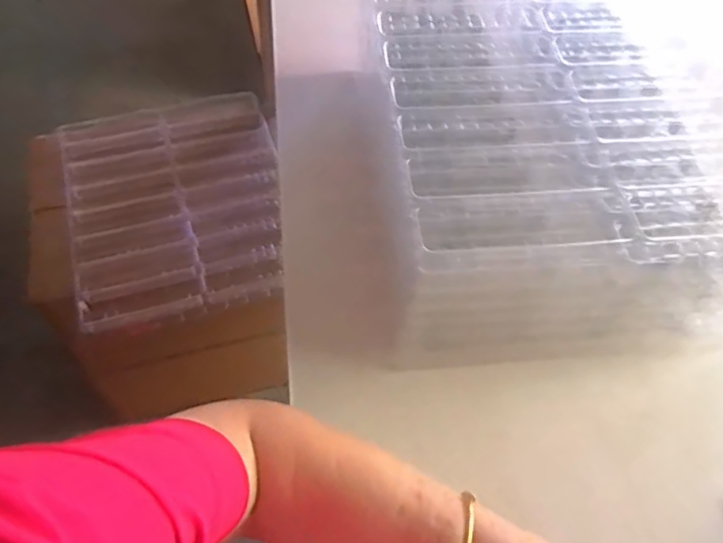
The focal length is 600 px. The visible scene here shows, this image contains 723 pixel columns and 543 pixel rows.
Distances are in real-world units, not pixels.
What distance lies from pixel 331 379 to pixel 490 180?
0.22 metres

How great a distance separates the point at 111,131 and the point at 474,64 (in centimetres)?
71.9

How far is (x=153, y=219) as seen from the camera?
0.95 m

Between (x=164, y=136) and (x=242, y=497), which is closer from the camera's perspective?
(x=242, y=497)

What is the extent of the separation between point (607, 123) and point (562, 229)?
0.446 ft

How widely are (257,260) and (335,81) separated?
304mm

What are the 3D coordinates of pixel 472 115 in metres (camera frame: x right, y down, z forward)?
(0.104, -0.145, 0.554)

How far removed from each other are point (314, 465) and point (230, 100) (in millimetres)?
891

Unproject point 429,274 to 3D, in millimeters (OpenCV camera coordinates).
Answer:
(51, 2, 446)

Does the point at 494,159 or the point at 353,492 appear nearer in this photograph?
the point at 353,492

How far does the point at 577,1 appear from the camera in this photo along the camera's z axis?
66.6cm

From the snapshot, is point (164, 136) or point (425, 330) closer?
point (425, 330)

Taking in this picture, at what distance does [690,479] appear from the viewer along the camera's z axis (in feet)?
1.65

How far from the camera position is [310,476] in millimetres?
380

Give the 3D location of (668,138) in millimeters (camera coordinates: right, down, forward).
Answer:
(286, -124, 550)

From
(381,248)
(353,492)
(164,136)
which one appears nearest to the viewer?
(353,492)

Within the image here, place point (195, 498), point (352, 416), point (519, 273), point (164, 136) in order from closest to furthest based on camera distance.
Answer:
point (195, 498)
point (519, 273)
point (352, 416)
point (164, 136)

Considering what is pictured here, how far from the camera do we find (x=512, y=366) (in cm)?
56.0

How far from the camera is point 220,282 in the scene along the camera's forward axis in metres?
0.92

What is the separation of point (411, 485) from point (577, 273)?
21.7 centimetres

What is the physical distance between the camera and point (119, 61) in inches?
80.81

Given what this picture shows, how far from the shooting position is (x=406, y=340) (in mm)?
511

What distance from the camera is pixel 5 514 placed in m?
0.23
